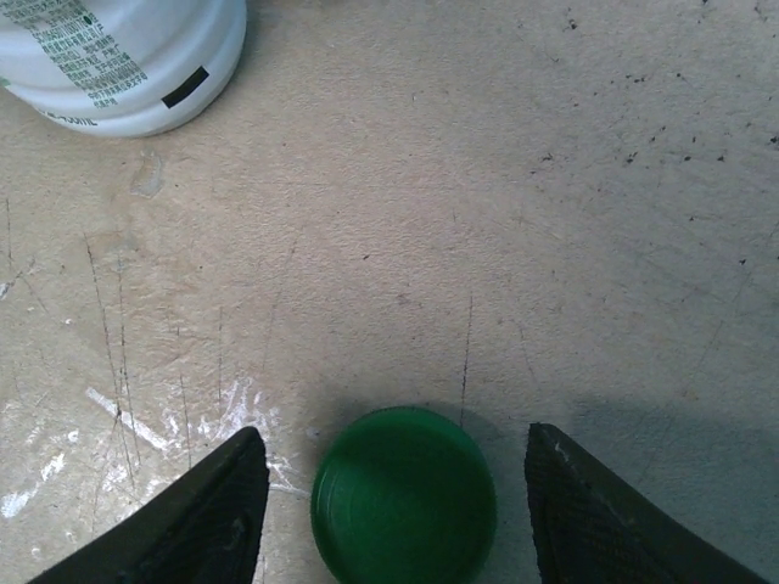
Would a gripper entering from the left border of the photo reach the white bottle at x=110, y=67 sooner than one entering from the right border?
=> Yes
Tap the white bottle at x=110, y=67 on its side nearest the dark green round plastic cap at x=404, y=514. Does it scoot left or right as the camera sees it?
=> Left
